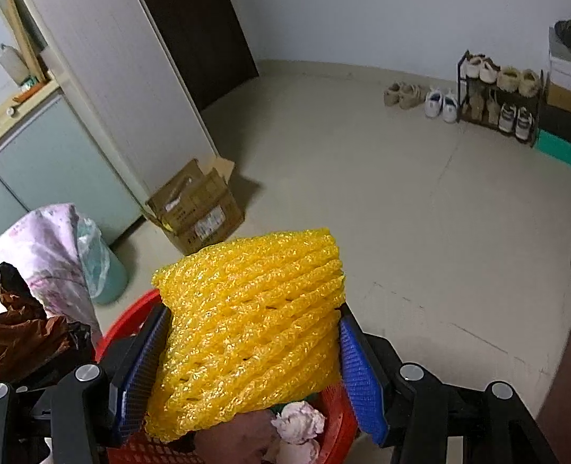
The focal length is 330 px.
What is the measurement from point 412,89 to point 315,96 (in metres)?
0.569

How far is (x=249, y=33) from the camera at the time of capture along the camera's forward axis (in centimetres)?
204.0

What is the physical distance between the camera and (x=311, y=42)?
1820 mm

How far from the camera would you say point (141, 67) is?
0.864 meters

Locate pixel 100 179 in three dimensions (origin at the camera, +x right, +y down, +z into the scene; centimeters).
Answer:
(-74.4, -21.4, 116.2)

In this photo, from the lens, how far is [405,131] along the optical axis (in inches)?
54.03

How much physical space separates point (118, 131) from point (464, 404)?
3.518 ft

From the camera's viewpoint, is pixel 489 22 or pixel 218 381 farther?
pixel 489 22

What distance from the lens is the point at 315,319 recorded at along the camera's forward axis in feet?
0.345

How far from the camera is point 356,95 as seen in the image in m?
1.676

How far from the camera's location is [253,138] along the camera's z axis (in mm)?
1628

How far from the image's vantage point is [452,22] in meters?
1.171

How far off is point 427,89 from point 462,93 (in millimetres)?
231

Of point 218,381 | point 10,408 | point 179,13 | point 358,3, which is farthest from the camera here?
point 179,13

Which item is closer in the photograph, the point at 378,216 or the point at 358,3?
the point at 378,216

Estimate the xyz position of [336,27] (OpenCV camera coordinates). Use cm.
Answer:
(32.6, -118.5, 163.2)

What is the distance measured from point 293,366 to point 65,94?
48.49 inches

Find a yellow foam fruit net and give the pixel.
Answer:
(253,322)
